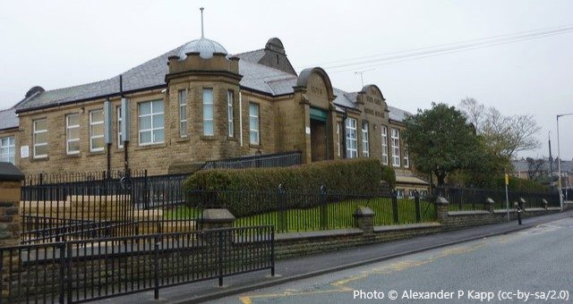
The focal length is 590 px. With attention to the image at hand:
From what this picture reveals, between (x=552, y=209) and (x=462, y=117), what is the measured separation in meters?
22.8

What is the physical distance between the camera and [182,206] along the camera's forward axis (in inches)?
624

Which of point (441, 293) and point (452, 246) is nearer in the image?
point (441, 293)

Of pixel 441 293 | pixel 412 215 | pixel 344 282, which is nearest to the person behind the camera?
pixel 441 293

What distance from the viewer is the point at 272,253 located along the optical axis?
1237 cm

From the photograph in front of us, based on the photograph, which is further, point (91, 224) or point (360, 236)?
point (360, 236)

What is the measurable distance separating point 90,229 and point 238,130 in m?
15.9

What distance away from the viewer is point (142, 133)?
95.8 ft

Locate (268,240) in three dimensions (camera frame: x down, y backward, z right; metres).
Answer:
(1.87, -12.38, -0.38)

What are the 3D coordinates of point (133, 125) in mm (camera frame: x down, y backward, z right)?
(-1317, -29469, -7610)

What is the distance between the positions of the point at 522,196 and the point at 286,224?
3359 centimetres

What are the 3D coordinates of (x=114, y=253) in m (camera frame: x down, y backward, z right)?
(1.64, -9.52, -2.78)

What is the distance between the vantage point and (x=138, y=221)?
12594mm

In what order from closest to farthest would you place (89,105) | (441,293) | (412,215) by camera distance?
1. (441,293)
2. (412,215)
3. (89,105)

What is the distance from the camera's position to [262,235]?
12.2 m

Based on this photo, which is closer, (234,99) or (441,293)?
(441,293)

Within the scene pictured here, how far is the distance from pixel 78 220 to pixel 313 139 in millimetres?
22251

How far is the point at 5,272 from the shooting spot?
27.9 ft

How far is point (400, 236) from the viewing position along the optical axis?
73.7 feet

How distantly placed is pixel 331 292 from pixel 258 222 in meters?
6.47

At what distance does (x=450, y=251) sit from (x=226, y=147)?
1207cm

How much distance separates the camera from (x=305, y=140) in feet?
98.4

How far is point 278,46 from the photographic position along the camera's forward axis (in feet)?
154
